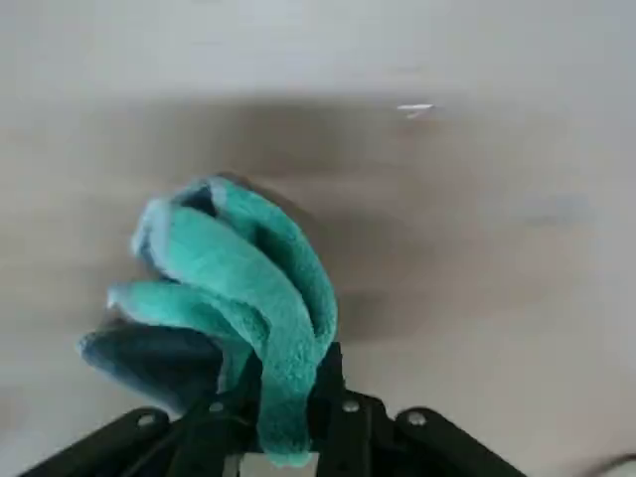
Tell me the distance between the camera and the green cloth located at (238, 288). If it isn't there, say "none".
0.126 meters
